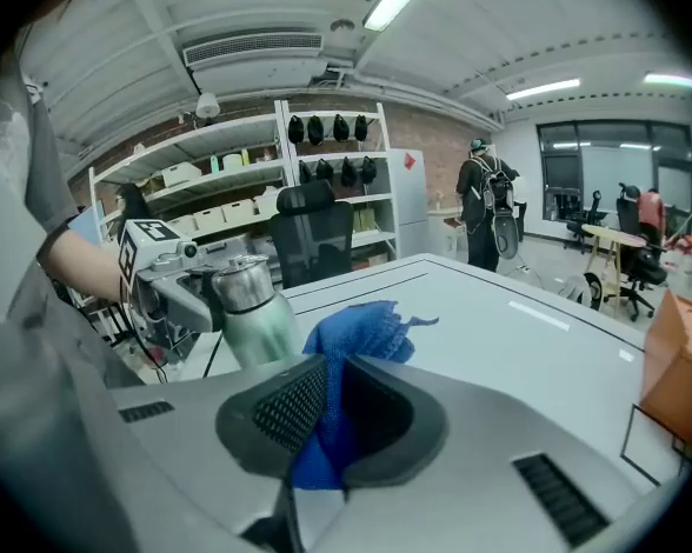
Does the bottle located at (x=254, y=317) lie beyond 90 mm of the camera? (Y/N)
Y
Estimate the distance between the camera and the spot at pixel (x=414, y=284). Give it in millimeters. No need to be exact. Leave out the unit.
354
Where along the depth axis is the cloth located at (x=363, y=331), counting from the camera (millimeters)? No need to be exact. Leave out the unit.
110
Now determine: the spot at pixel (x=384, y=227) or the spot at pixel (x=292, y=197), which is farther from the camera?
spot at pixel (x=384, y=227)
Range to the spot at pixel (x=387, y=226) (millimeters)? No need to be exact. Leave out the unit.
1950
In the actual world, the spot at pixel (x=226, y=233) is how far from the cloth located at (x=363, y=331) (millimeters)? No need to be exact. Leave out the unit.
1993
Say how far the bottle located at (x=254, y=317) is from the spot at pixel (x=414, y=284). Give it in millimeters. No need to be exact. Leave out the unit.
309
